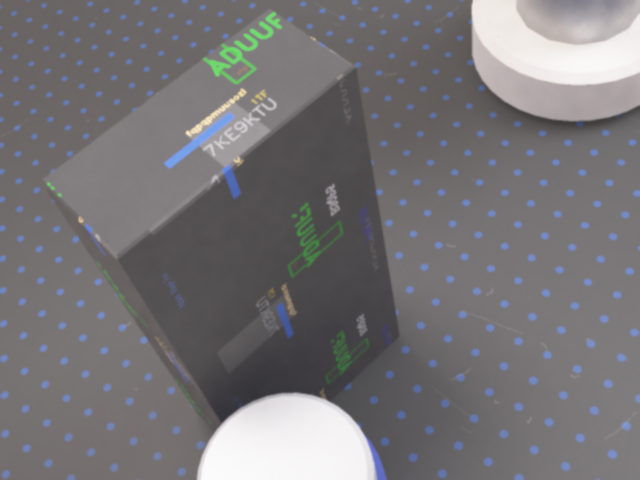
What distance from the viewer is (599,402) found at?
0.384 m

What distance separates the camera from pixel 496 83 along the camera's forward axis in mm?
470

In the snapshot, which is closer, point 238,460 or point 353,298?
point 238,460

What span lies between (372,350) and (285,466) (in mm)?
119

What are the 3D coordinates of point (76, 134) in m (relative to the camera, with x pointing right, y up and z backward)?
(-0.136, 0.059, -0.511)

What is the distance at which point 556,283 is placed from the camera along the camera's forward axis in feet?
1.368

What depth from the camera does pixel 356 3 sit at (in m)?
0.535

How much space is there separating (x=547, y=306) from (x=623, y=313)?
0.107 ft

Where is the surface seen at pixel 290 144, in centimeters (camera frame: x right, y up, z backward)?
(-0.9, 2.8, -26.7)

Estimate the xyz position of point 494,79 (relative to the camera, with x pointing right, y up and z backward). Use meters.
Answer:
(0.090, 0.082, -0.469)

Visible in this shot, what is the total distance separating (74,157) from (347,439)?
0.122 metres

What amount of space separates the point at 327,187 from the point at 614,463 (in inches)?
6.88

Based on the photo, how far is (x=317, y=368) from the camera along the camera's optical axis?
372 millimetres

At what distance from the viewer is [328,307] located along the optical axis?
1.137 feet

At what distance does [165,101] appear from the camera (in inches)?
10.65

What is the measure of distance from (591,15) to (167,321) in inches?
10.48

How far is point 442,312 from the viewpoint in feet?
1.369

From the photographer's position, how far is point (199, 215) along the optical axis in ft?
0.843

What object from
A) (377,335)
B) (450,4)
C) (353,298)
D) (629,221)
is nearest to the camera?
(353,298)

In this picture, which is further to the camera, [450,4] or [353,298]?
[450,4]

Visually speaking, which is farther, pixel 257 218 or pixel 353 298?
pixel 353 298

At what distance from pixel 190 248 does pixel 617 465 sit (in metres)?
0.209

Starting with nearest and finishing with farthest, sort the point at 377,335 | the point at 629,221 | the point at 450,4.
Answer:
the point at 377,335
the point at 629,221
the point at 450,4
